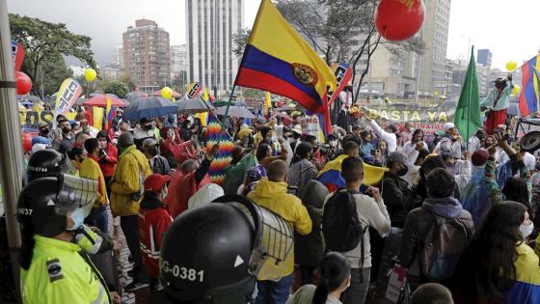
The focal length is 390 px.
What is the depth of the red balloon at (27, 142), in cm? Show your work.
Endpoints: (26, 133), (26, 151)
Real span ≈ 32.3 cm
Span in pixels = 151 - 133 = 18 px
Depth = focal length * real span / span in pixels = 390 * 32.3 / 18 = 699.8 cm
